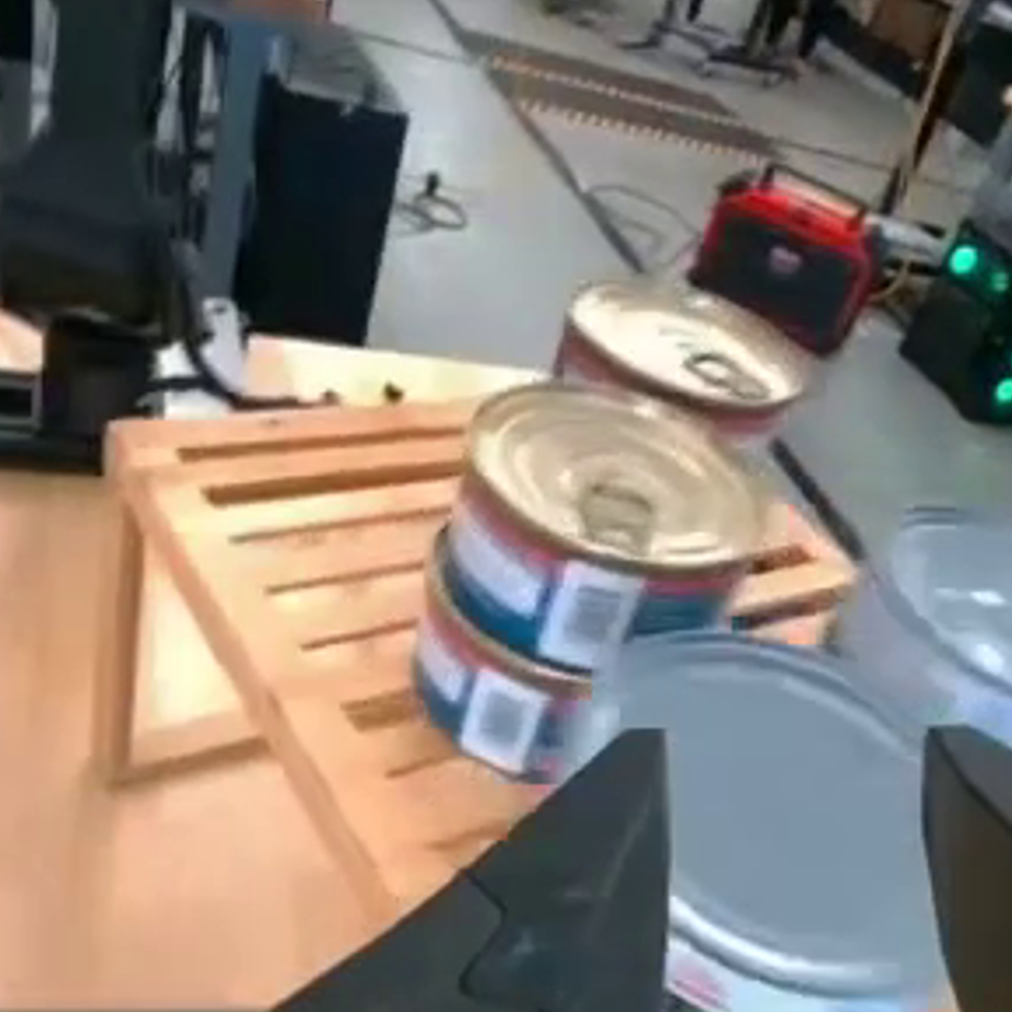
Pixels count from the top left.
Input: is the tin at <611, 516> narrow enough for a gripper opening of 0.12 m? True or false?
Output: true
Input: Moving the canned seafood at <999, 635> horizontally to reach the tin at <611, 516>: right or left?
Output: left
